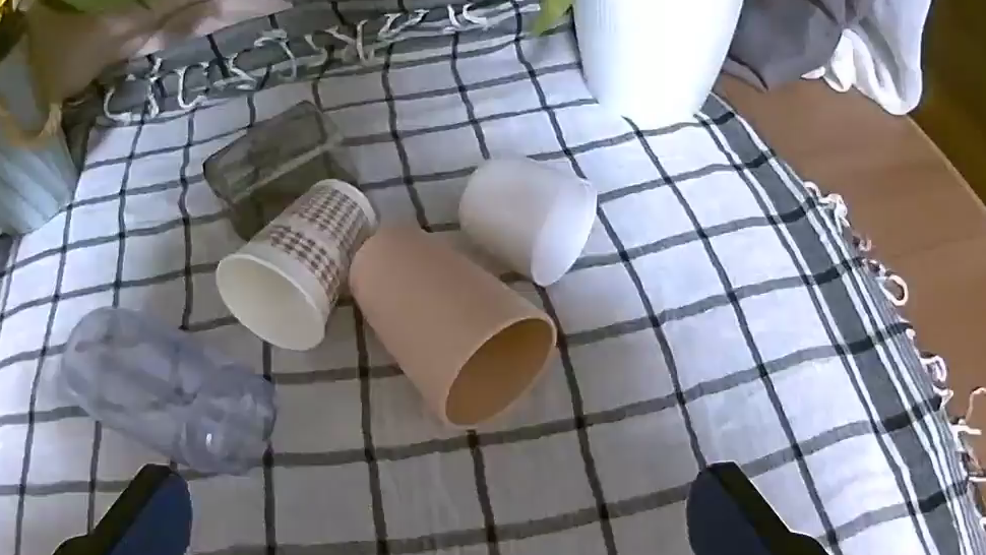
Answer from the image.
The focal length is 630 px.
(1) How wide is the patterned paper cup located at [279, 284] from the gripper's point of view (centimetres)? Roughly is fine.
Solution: 6
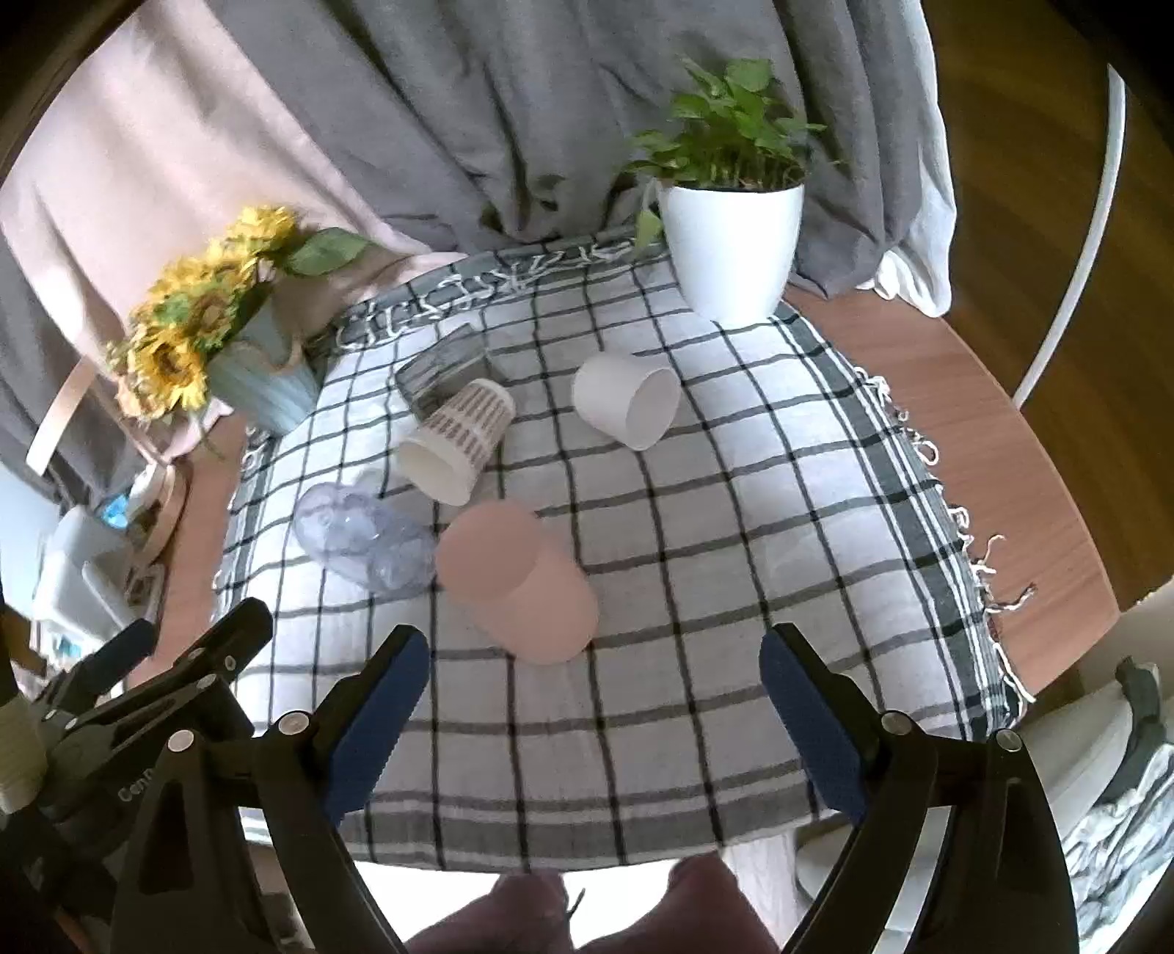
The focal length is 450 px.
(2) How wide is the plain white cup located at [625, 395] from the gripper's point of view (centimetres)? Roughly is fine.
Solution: 9
